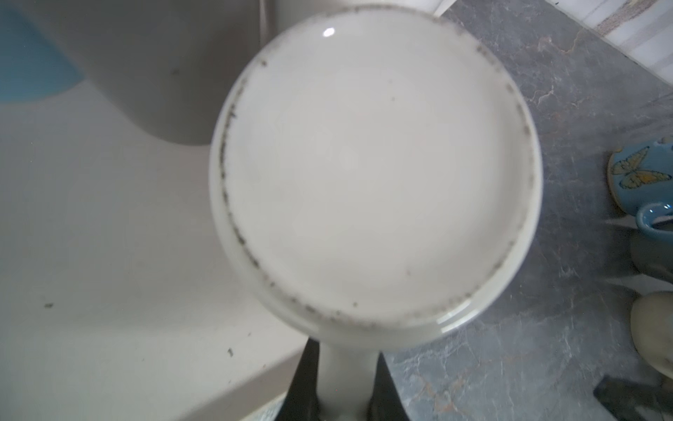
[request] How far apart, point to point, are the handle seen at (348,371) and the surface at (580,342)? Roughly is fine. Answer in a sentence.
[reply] Taking depth into account, the handle seen at (348,371) and the surface at (580,342) are 308 millimetres apart.
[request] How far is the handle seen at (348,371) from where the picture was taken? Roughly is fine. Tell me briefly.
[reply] The handle seen at (348,371) sits 62 millimetres from the camera.
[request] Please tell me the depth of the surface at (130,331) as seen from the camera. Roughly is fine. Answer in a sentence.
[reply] Along the camera's viewing axis, the surface at (130,331) is 118 millimetres out.
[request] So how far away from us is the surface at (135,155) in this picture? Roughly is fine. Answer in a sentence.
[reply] The camera is separated from the surface at (135,155) by 127 millimetres.
